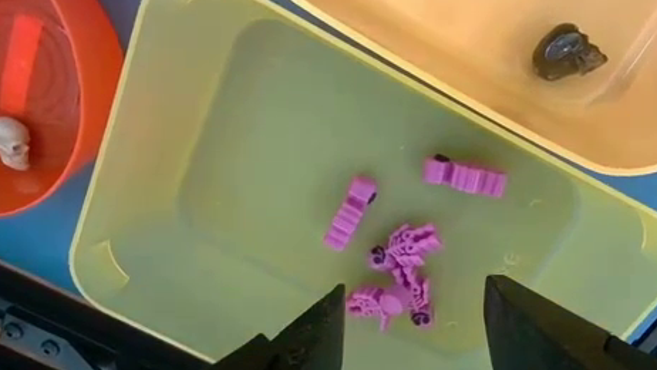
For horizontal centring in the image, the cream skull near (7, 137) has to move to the right.
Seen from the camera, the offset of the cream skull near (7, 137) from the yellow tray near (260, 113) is 11.6cm left, 1.0cm down and 0.1cm forward.
